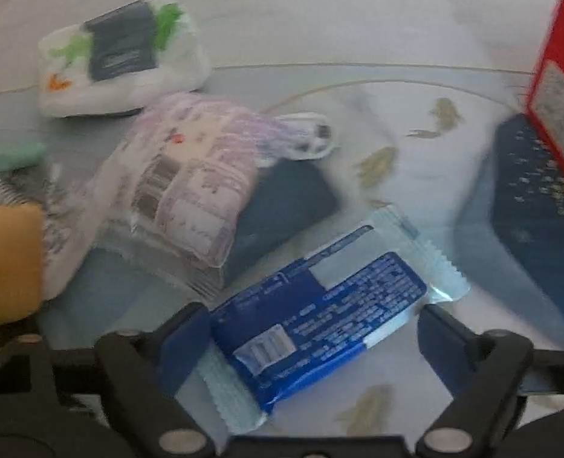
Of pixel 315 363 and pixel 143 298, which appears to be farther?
pixel 143 298

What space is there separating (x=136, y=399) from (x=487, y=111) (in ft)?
0.872

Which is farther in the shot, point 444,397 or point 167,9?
point 167,9

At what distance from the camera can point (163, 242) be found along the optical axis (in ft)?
0.582

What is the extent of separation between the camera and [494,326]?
16.7 centimetres

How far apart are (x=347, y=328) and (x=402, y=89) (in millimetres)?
189

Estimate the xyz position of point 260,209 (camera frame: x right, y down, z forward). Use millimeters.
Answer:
(-10, -9, 208)

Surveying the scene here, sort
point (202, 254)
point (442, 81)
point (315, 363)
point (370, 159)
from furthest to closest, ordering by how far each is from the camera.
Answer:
1. point (442, 81)
2. point (370, 159)
3. point (202, 254)
4. point (315, 363)

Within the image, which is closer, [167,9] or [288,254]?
[288,254]

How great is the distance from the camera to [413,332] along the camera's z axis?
16.1 cm

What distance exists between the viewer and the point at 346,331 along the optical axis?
136 mm

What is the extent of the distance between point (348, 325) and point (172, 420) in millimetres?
82

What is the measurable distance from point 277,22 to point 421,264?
26.2cm

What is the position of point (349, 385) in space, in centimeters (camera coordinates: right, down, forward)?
(2.4, 5.7, 15.5)

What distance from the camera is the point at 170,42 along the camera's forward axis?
0.823 feet

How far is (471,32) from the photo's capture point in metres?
0.332

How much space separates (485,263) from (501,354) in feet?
0.381

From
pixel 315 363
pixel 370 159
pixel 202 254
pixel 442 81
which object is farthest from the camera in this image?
pixel 442 81

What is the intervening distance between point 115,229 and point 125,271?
0.76 inches

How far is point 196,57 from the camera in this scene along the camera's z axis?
25.6 centimetres

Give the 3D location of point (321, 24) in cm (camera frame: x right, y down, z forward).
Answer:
(3.0, -16.2, 33.1)

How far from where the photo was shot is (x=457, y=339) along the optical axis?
0.102 metres

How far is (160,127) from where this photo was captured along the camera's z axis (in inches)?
7.25
